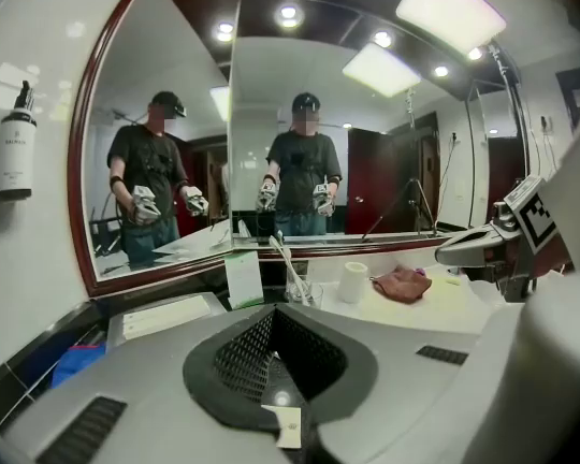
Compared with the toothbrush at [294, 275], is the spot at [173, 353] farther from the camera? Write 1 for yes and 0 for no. 0
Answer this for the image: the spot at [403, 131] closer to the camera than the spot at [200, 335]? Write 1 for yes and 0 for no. 0
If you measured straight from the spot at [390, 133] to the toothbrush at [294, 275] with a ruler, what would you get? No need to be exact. 242 cm
